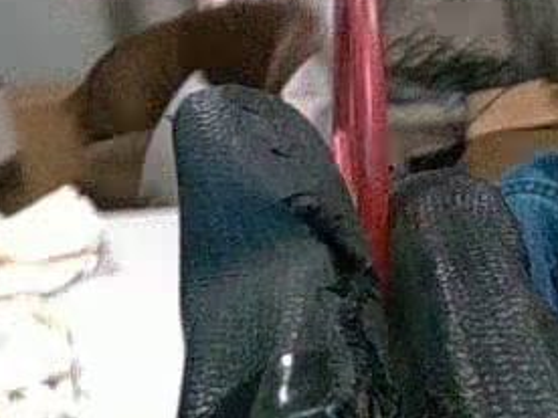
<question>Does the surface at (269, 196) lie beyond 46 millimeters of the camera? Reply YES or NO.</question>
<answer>YES</answer>
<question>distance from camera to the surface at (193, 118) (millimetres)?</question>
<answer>~84 millimeters</answer>
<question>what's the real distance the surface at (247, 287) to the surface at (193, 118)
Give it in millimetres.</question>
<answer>~21 millimeters</answer>
